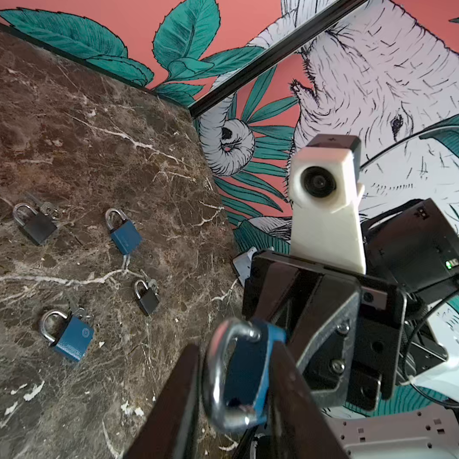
Quick question, how long is the blue padlock near (73, 341)? Tell me briefly.
=> Roughly 6.2 centimeters.
what is distance between the dark padlock near (39, 226) and the blue padlock near (73, 341)
Answer in a sentence.
=> That's roughly 13.6 centimeters.
In this picture, how far from the camera is the dark padlock near (39, 226)? Answer in a sentence.
=> The camera is 36.0 centimeters from the dark padlock near (39, 226).
i need the depth for the blue padlock near (73, 341)
Tell me briefly.
=> Depth: 33.9 centimeters.
